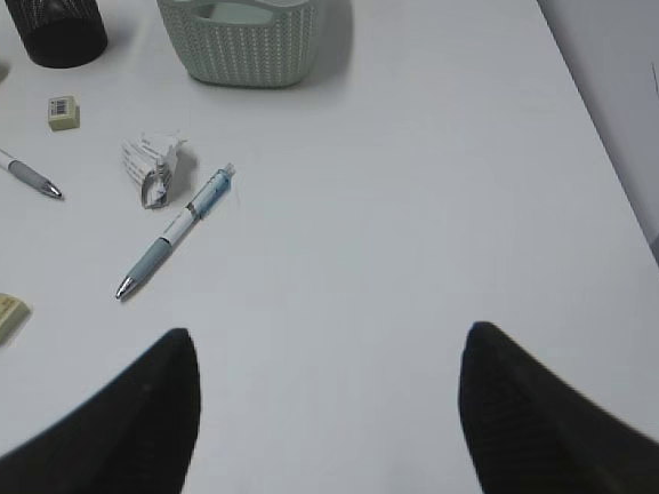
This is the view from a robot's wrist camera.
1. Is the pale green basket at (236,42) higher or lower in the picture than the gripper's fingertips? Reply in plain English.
The pale green basket at (236,42) is higher in the picture.
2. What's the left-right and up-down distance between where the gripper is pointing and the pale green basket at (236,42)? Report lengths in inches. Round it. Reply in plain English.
3 inches left and 1 inch up to line up with the pale green basket.
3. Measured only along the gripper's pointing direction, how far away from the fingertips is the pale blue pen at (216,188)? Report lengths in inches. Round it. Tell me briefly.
13 inches along the approach axis.
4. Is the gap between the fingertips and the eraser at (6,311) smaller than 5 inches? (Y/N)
N
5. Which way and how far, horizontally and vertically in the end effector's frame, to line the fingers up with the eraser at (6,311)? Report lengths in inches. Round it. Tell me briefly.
It's 8 inches left and 5 inches down.
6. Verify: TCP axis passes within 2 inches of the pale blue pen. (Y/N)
N
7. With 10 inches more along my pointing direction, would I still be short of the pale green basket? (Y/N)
Y
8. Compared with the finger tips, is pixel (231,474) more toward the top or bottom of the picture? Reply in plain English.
Pixel (231,474) is nearer the bottom of the picture than the finger tips.
